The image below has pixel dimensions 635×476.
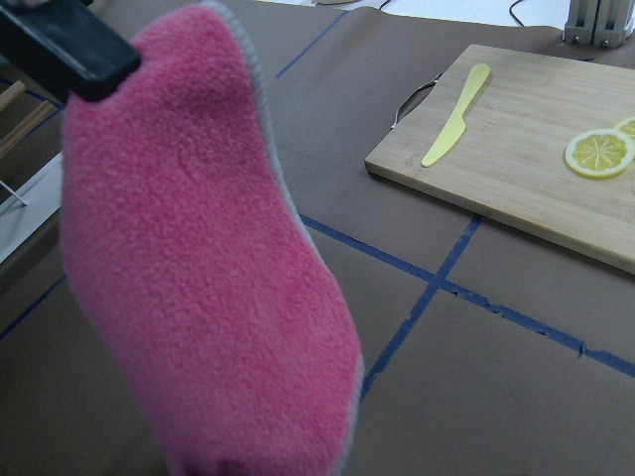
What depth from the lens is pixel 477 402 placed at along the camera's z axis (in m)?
0.35

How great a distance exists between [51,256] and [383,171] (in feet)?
1.48

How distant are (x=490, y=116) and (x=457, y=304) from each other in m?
0.23

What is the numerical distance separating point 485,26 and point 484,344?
1.575 feet

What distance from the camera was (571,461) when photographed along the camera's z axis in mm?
311

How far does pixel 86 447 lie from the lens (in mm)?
422

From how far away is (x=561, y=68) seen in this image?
1.729 feet

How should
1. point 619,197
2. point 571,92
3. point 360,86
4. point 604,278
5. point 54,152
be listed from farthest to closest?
point 54,152
point 360,86
point 571,92
point 619,197
point 604,278

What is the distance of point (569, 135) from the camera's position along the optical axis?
464 millimetres

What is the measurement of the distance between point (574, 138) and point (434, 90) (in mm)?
176

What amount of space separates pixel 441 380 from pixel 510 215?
16.8 cm

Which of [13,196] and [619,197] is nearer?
[619,197]

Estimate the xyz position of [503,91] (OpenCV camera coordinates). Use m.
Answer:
(0.214, -0.168, 0.530)

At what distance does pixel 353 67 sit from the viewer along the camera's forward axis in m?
0.68

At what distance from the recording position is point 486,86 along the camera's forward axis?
0.54 meters

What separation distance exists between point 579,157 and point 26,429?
0.60 m

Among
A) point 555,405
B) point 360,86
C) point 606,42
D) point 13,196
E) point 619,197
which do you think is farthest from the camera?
point 13,196

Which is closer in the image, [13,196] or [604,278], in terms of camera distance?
[604,278]

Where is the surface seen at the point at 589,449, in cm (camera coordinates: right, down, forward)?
(18.6, 14.6, 31.2)

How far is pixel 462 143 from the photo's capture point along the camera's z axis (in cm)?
49.9

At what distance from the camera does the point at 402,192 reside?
1.646 ft

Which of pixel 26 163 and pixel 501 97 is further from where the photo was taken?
pixel 26 163

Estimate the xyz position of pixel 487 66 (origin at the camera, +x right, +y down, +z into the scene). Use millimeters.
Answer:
(205, -207, 558)
